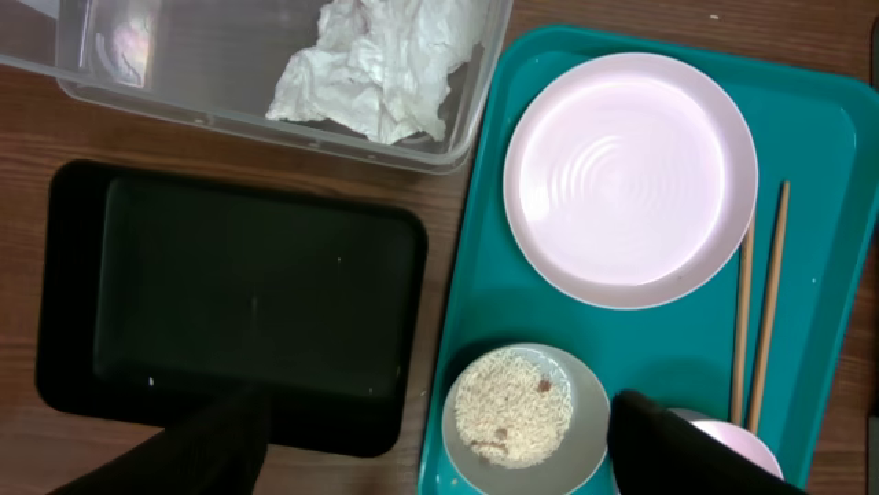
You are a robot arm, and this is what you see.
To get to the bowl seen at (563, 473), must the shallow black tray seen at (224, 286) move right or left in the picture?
right
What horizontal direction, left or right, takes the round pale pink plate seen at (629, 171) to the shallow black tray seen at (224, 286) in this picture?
left
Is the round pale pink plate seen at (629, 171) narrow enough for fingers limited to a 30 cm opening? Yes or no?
Yes.
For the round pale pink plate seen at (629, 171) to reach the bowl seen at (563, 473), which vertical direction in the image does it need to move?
down
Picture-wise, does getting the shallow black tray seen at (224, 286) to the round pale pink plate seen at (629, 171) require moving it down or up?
up
